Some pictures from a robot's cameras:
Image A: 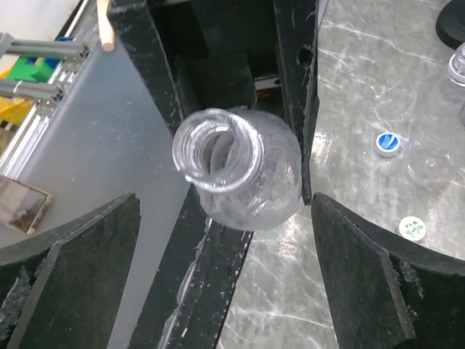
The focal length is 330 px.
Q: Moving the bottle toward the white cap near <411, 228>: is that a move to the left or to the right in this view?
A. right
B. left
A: A.
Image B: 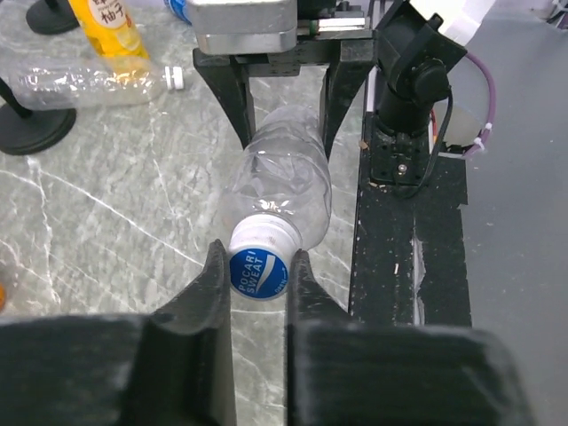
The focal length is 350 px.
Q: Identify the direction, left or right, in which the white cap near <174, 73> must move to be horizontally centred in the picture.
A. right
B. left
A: A.
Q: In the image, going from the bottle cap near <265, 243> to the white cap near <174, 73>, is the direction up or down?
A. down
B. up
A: B.
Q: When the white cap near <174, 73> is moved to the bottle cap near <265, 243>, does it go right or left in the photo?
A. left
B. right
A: B.
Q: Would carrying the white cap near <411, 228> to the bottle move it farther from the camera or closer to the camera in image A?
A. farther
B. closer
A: B.
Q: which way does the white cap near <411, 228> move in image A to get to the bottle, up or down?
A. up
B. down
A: A.
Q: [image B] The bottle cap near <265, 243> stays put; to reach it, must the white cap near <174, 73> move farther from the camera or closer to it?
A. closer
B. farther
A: A.
